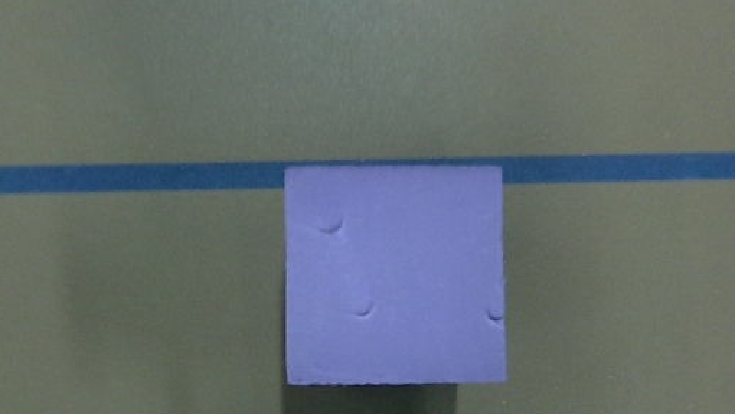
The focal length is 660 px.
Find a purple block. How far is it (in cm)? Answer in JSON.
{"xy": [395, 247], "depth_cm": 18.6}
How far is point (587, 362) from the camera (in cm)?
24.5
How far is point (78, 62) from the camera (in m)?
0.247
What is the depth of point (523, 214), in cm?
24.7
